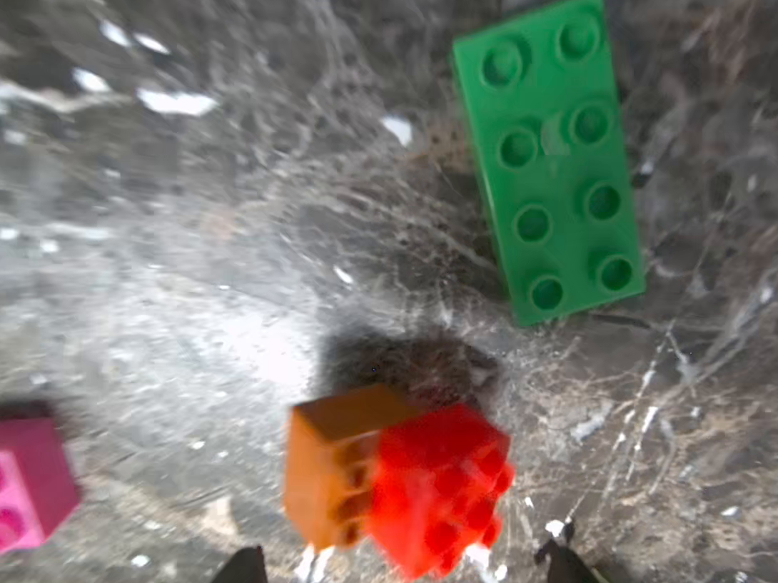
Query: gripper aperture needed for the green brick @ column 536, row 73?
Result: Around 3.3 cm.
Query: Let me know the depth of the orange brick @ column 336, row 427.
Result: Around 12.1 cm.
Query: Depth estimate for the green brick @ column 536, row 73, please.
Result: Around 10.4 cm.
